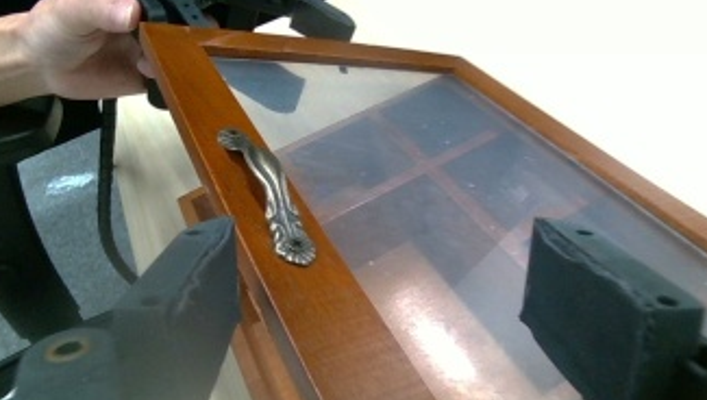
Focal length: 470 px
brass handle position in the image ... (270, 194)
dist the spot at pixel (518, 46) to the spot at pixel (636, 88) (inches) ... 4
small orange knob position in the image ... Small orange knob not found
